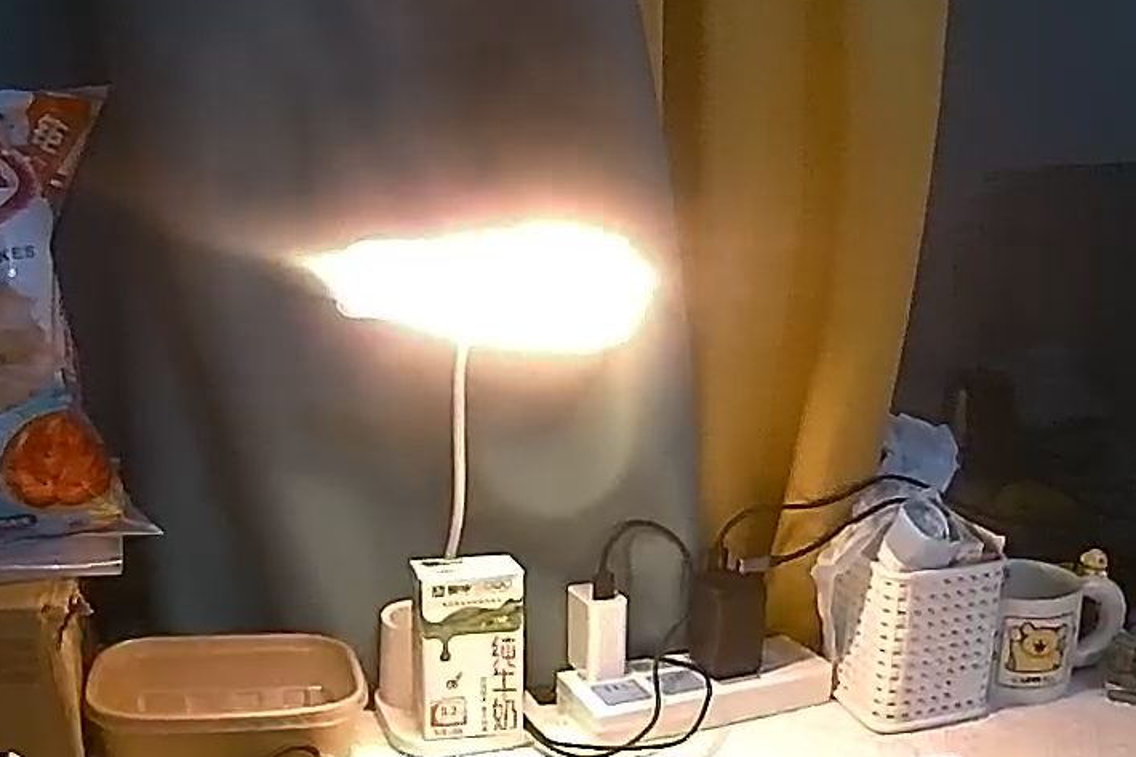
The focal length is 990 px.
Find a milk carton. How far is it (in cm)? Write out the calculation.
Position in the image: (469, 653)
Opposite edges: (467, 556), (471, 738)
Size in the image = sqrt((471 - 467)^2 + (738 - 556)^2) = 182 px
Actual size: about 11.4 cm
Depth = focal length * actual size / size in the image = 990 * 11.4 / 182 = 62.0 cm
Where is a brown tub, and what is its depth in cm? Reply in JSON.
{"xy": [229, 701], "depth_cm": 53.9}
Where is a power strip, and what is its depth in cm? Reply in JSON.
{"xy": [685, 685], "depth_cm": 62.9}
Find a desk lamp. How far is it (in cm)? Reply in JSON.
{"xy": [493, 277], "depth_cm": 49.4}
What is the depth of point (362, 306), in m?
0.49
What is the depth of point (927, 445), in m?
0.68
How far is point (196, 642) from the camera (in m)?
0.61
